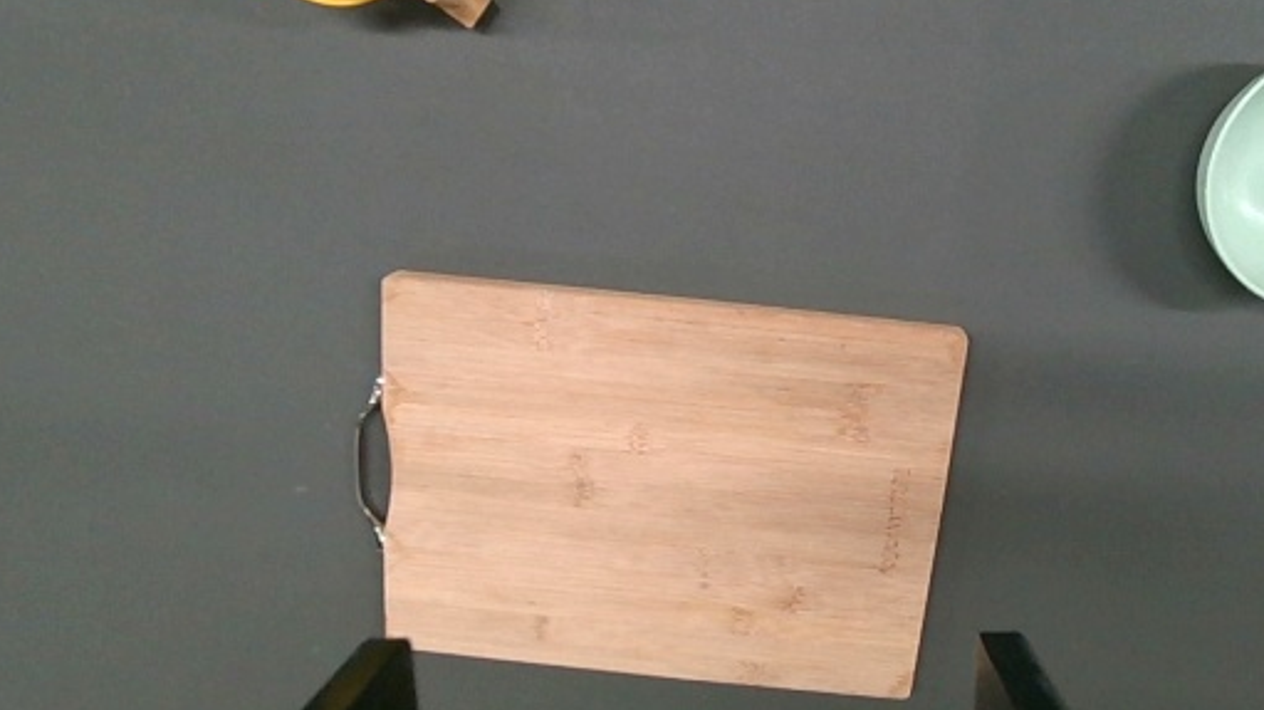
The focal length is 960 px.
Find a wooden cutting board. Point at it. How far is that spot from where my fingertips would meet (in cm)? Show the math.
Where the fingertips would meet: at (699, 697), depth ≈ 16.4 cm
Wooden cutting board: at (644, 483), depth ≈ 56.9 cm
Forward = object depth - fingertip depth = 56.9 - 16.4 = 40.5 cm
Right of the fingertips ≈ -5.8 cm
Down from the fingertips ≈ 2.6 cm
Straight-line distance = √(forward² + right² + down²) = √(40.5² + (-5.8)² + 2.6²) = 41.0 cm
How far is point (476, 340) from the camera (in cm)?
54.9
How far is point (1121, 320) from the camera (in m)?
0.549
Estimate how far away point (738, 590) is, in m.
0.585
